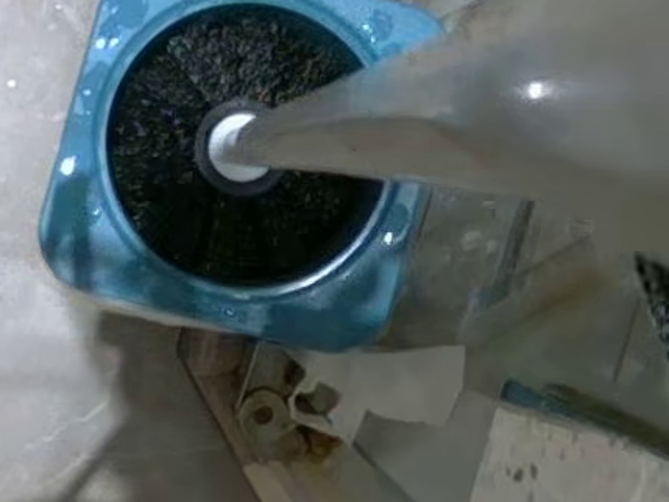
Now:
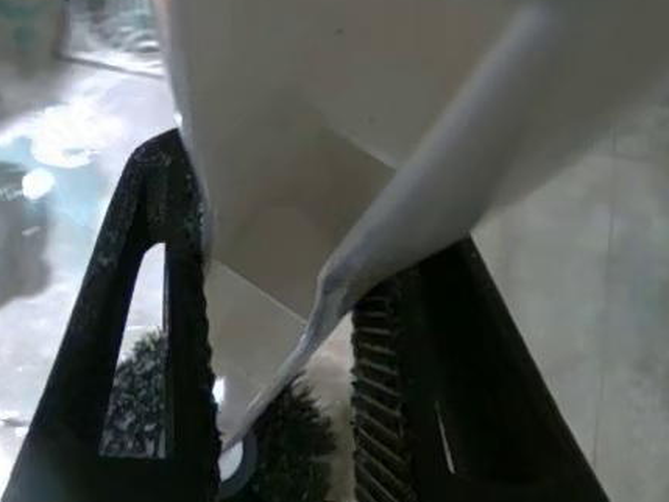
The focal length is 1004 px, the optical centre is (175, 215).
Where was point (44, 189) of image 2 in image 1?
out of view
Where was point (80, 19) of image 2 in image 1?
out of view
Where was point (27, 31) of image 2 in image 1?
out of view
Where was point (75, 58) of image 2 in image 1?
out of view
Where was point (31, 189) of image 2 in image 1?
out of view
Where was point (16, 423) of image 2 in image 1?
out of view
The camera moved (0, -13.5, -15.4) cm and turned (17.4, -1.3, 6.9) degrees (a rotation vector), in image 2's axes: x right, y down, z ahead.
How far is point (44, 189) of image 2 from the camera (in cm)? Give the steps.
Same point in image 1: out of view, so can't triangulate
Estimated depth ≈ 65.7 cm
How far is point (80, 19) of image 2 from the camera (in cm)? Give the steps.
Same point in image 1: out of view, so can't triangulate
Estimated depth ≈ 69.0 cm
